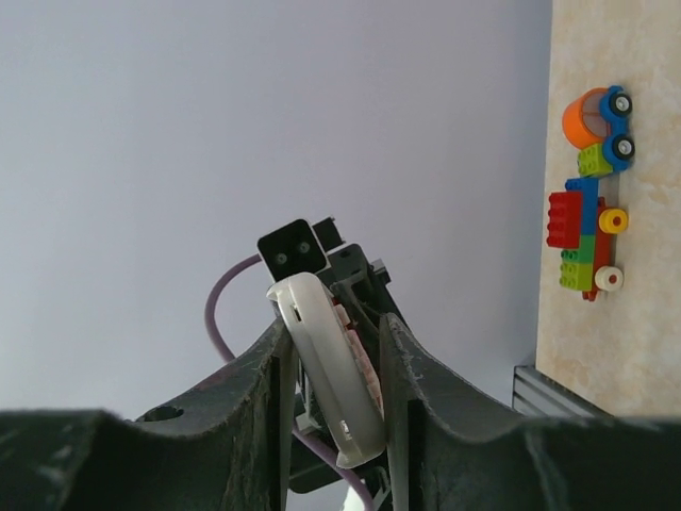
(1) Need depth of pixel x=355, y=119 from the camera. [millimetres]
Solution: 677
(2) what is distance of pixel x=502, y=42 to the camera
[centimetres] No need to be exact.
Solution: 69
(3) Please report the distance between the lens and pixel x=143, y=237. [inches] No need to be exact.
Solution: 26
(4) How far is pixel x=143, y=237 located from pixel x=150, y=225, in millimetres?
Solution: 21
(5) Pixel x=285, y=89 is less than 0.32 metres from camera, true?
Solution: No
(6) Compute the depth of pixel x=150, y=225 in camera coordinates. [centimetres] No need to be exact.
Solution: 66
